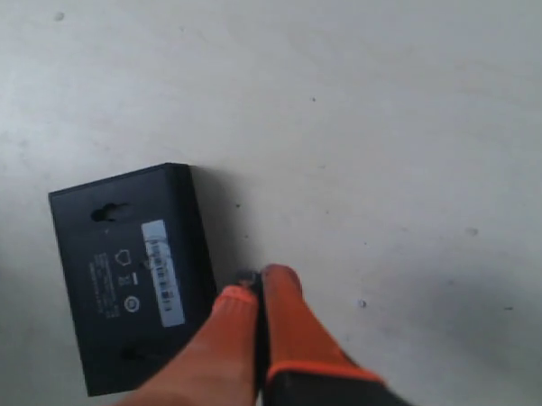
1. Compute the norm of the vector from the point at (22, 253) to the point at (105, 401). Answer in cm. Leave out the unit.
7.8
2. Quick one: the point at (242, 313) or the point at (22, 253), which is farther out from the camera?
point at (22, 253)
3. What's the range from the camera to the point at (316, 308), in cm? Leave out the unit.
18.4
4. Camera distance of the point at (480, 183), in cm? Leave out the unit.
17.2
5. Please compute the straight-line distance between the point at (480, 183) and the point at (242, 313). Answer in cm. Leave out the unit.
12.1
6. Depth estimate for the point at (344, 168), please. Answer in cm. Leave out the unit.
18.0
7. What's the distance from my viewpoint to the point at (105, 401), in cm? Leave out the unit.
20.5
